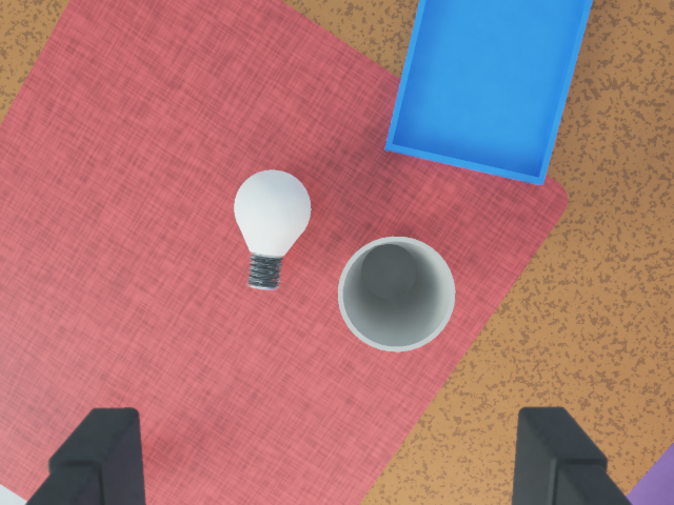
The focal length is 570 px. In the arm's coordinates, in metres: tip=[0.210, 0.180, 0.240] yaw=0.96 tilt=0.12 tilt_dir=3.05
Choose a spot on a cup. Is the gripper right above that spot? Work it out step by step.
Cup: at (396, 294)
Spot straight below the gripper: (355, 268)
Error right in the picture ~ 0.031 m
Error up in the picture ~ -0.027 m
Picture right, in the arm's axes = (cos(yaw), sin(yaw)) = (cos(0.96), sin(0.96)) = (0.574, 0.819)
Picture up, in the arm's axes = (-sin(yaw), cos(yaw)) = (-0.819, 0.574)
Move = error right * picture right + error up * picture up = 0.031 * (0.574, 0.819) + (-0.027) * (-0.819, 0.574) = (0.040, 0.010) m
Target = tip + move = (0.210, 0.180) + (0.040, 0.010) = (0.250, 0.190) m
Length of the move = sqrt(0.040**2 + 0.010**2) = 0.041 m
Lined up (within 0.02 m)? 0.041 >= 0.02, so no
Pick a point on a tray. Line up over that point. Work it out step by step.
Tray: at (488, 83)
Spot straight below the gripper: (355, 268)
Error right in the picture ~ 0.098 m
Error up in the picture ~ 0.132 m
Picture right, in the arm's axes = (cos(yaw), sin(yaw)) = (cos(0.96), sin(0.96)) = (0.574, 0.819)
Picture up, in the arm's axes = (-sin(yaw), cos(yaw)) = (-0.819, 0.574)
Move = error right * picture right + error up * picture up = 0.098 * (0.574, 0.819) + 0.132 * (-0.819, 0.574) = (-0.052, 0.156) m
Target = tip + move = (0.210, 0.180) + (-0.052, 0.156) = (0.158, 0.336) m
Length of the move = sqrt((-0.052)**2 + 0.156**2) = 0.164 m
Lined up to begin with (within 0.02 m)? 0.164 >= 0.02, so no
